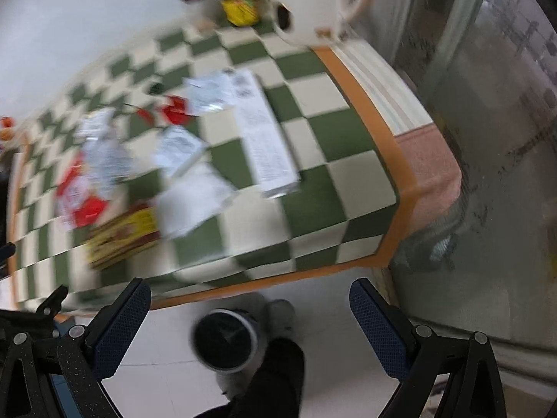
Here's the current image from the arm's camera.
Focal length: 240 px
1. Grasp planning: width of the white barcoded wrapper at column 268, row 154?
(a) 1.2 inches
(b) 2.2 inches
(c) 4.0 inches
(b) 2.2 inches
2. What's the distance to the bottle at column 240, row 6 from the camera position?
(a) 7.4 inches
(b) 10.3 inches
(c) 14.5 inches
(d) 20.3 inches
(c) 14.5 inches
